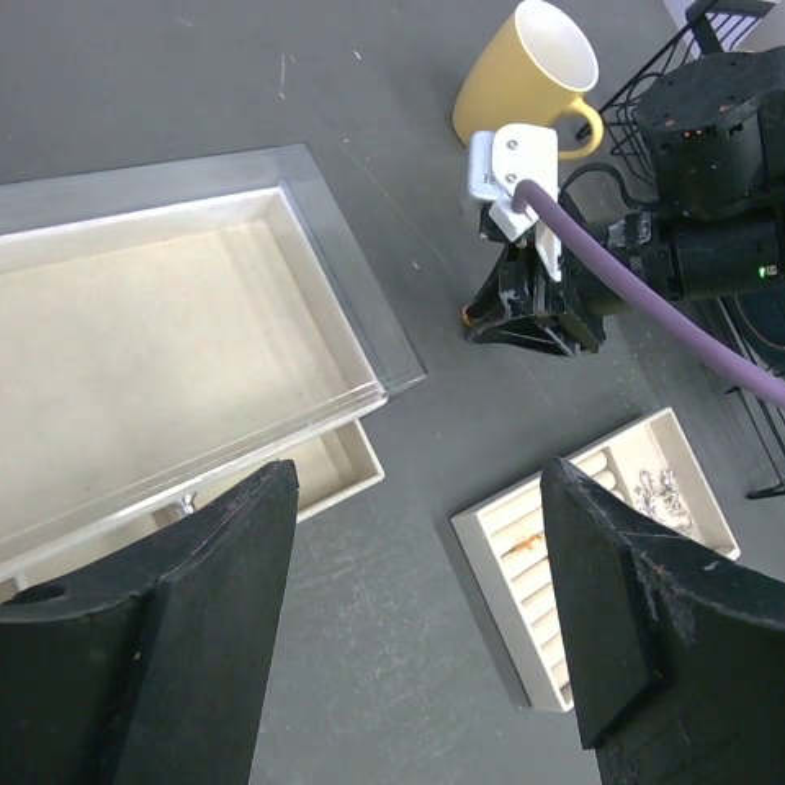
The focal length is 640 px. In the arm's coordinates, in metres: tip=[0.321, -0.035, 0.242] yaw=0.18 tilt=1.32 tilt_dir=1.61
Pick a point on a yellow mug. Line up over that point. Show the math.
Yellow mug: at (537, 72)
Going straight down, the gripper lands at: (214, 583)
Gap right in the image ~ 0.161 m
Gap up in the image ~ 0.351 m
Image right, in the arm's axes = (cos(yaw), sin(yaw)) = (cos(0.18), sin(0.18)) = (0.984, 0.179)
Image up, in the arm's axes = (-sin(yaw), cos(yaw)) = (-0.179, 0.984)
Move = gap right * image right + gap up * image up = 0.161 * (0.984, 0.179) + 0.351 * (-0.179, 0.984) = (0.096, 0.374) m
Goal = tip + move = (0.321, -0.035) + (0.096, 0.374) = (0.417, 0.339) m
Length of the move = sqrt(0.096**2 + 0.374**2) = 0.386 m
Lined up before the move (within 0.02 m)? 0.386 >= 0.02, so no
